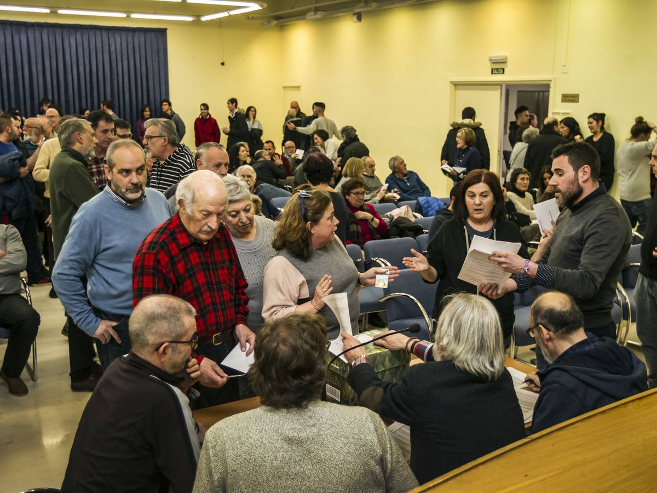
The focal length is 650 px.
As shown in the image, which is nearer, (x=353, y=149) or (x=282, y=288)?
(x=282, y=288)

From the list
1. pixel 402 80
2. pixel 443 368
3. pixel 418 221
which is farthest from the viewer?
pixel 402 80

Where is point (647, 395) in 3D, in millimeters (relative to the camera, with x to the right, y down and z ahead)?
(869, 405, 1775)

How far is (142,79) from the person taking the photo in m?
15.3

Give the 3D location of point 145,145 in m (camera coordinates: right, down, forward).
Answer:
(-1.28, -0.70, 4.57)

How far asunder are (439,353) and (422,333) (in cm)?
203

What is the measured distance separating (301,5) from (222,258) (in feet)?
45.5

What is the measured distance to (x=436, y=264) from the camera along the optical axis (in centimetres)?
322

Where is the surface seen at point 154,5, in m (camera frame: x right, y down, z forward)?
(-4.11, -5.68, 15.38)

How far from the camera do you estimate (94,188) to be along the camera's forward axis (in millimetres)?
4139

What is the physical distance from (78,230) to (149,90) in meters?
13.4

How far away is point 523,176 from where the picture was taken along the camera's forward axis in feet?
21.2

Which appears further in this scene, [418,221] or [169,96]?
[169,96]

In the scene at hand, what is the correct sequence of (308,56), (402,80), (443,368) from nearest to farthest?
1. (443,368)
2. (402,80)
3. (308,56)

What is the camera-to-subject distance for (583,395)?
2.14 metres

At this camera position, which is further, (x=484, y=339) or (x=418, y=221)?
(x=418, y=221)

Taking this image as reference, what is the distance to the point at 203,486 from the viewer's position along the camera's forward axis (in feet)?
5.11

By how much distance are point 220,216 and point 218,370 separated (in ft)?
1.96

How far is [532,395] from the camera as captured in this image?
254 centimetres

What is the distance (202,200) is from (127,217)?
64 cm

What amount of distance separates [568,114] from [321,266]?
7.83 meters

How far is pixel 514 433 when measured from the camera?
1.95 m

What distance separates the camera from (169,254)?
2514 mm
